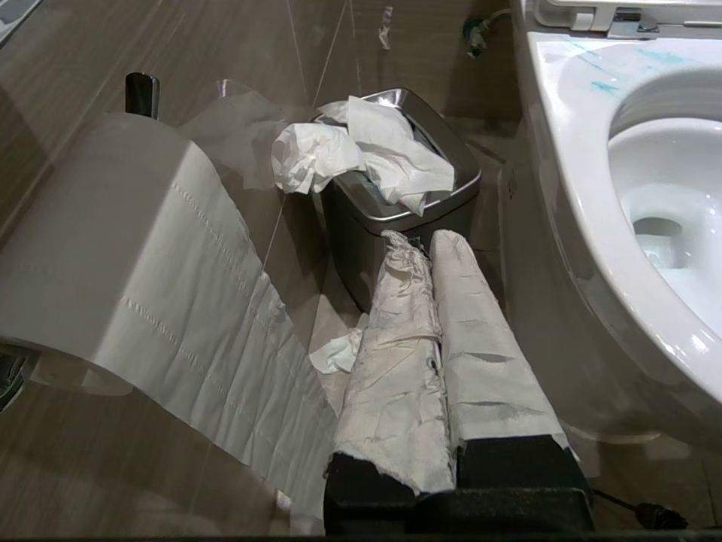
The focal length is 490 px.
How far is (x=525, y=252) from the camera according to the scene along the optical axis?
2.528 ft

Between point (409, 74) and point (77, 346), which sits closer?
point (77, 346)

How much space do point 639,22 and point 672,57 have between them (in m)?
0.05

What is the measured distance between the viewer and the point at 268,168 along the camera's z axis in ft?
1.89

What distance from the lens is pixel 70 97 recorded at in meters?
0.26

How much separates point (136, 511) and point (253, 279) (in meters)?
0.22

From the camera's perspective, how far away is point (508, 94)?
106.7 cm

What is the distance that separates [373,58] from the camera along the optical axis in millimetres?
1054

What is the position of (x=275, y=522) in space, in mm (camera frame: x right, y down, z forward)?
(-117, 343, 666)

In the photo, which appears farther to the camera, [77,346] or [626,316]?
[626,316]

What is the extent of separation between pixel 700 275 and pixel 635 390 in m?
0.23

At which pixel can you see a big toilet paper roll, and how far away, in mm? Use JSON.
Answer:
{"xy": [101, 249], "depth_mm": 180}

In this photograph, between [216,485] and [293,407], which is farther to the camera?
[216,485]

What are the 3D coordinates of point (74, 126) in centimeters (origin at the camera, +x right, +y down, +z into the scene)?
(-15.4, -7.8, 26.7)

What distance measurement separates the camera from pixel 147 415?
367 mm

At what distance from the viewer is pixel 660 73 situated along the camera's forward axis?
511mm

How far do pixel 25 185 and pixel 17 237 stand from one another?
0.261 feet

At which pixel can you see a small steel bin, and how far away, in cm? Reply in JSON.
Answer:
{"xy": [358, 218], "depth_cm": 60.9}

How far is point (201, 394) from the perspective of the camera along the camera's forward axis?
23.8cm

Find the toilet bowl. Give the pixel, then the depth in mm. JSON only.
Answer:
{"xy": [575, 196], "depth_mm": 433}
